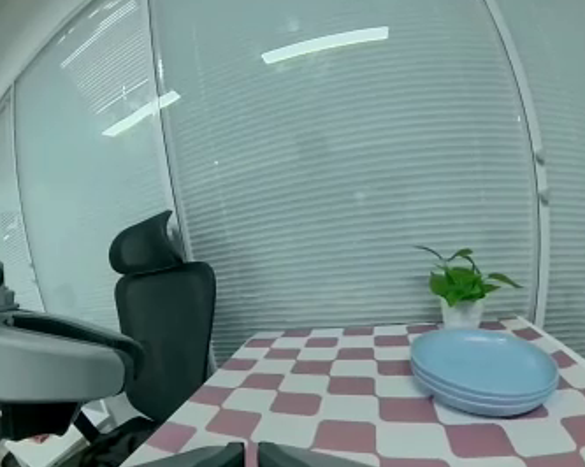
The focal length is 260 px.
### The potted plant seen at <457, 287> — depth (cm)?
57.1 centimeters

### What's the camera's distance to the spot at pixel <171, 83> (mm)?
891 millimeters

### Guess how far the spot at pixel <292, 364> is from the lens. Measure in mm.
539 millimeters

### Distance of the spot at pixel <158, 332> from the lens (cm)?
71.5 centimeters

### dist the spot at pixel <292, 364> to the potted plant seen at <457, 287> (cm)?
42.1 centimeters

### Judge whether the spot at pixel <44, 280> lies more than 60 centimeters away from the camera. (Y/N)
Y

